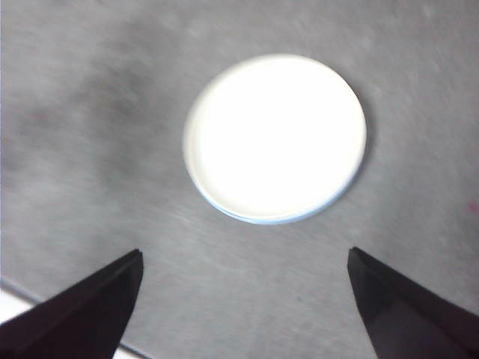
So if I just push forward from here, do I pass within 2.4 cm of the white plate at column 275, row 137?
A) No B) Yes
A
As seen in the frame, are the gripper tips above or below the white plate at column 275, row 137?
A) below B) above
A
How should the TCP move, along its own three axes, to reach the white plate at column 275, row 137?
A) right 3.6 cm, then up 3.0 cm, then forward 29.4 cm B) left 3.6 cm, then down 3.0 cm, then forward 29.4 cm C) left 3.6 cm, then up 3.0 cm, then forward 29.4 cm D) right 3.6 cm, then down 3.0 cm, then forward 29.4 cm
D
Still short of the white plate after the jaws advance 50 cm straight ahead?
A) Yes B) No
B
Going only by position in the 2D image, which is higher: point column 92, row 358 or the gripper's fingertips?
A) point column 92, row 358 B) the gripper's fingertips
B
